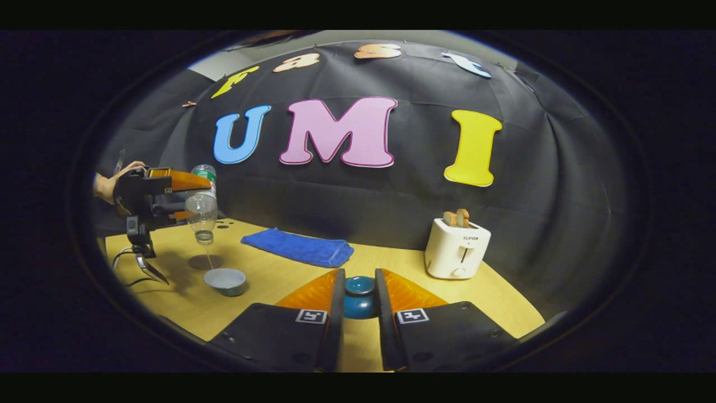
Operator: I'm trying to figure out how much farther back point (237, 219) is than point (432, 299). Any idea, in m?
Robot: 0.565 metres
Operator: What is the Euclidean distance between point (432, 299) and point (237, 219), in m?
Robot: 0.842 metres
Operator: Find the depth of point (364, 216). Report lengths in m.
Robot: 0.533 metres
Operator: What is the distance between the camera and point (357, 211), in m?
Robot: 0.532 metres
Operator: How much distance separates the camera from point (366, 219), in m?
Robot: 0.536 metres
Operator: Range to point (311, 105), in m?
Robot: 0.425 metres
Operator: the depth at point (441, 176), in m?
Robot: 0.447 metres
